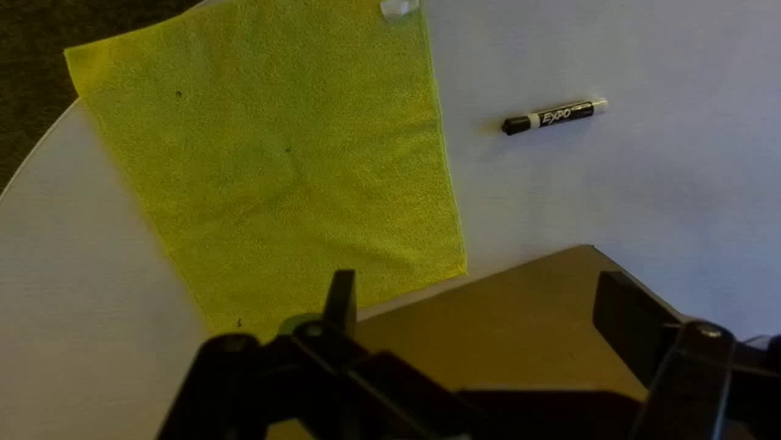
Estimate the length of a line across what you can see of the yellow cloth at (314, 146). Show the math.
Physical size ≈ 31.3 cm
Endpoints: (141, 202), (438, 108)
Apparent size = √((438 - 141)² + (202 - 108)²) = 312 px
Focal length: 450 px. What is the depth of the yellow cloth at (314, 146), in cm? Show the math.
Depth = focal length · physical size / apparent size = 450 · 31.3 / 312 = 45.1 cm
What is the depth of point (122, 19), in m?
0.98
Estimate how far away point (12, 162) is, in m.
1.06
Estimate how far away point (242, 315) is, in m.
0.53
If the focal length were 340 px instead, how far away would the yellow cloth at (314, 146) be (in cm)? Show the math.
Depth = focal length · physical size / apparent size = 340 · 31.3 / 312 = 34.1 cm
